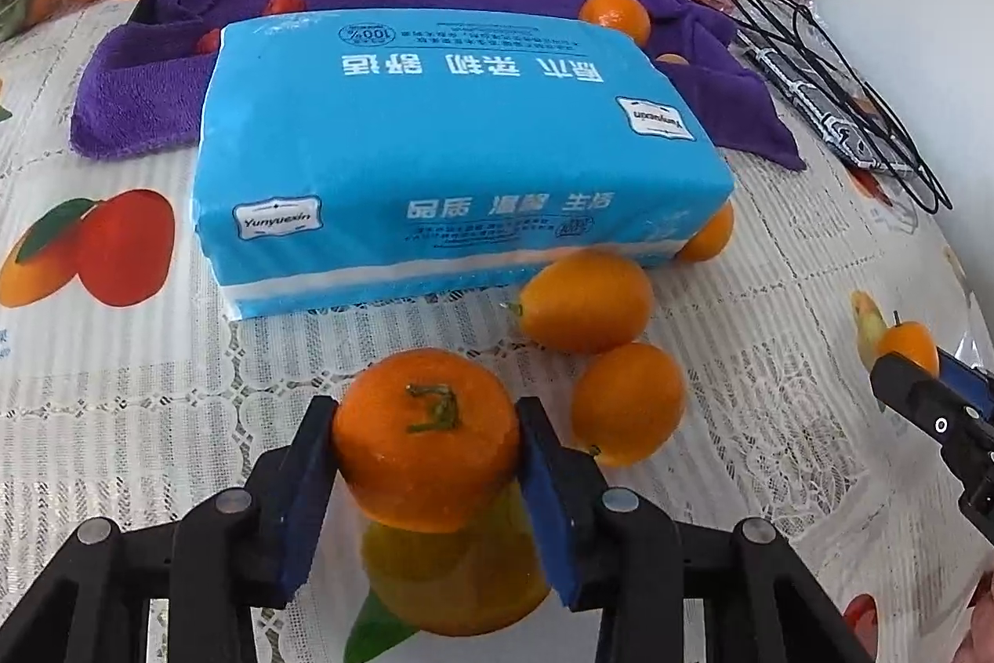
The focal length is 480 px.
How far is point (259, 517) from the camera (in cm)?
7.3
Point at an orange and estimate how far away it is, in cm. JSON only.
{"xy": [426, 427], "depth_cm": 9.5}
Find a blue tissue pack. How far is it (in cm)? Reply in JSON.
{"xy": [386, 151], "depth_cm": 10.7}
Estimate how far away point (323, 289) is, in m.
0.14
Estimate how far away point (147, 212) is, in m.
0.16
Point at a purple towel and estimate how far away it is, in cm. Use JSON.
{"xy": [143, 87], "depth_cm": 15.0}
